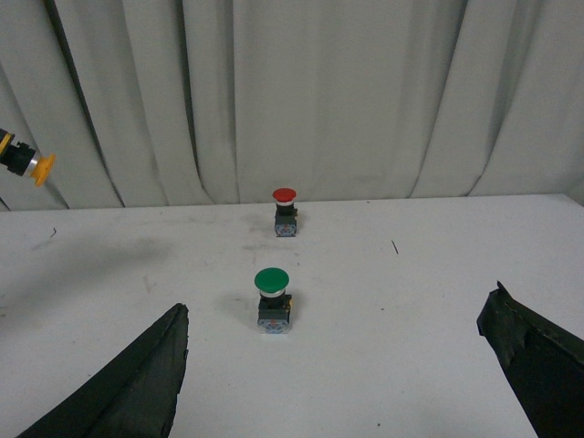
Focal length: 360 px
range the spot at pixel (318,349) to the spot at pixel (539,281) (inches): 13.2
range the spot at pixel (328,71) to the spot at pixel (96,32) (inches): 13.6
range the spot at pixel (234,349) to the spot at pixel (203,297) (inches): 4.1
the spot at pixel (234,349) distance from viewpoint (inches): 16.3
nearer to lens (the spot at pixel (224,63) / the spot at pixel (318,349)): spot at pixel (318,349)
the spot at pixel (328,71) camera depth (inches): 22.0
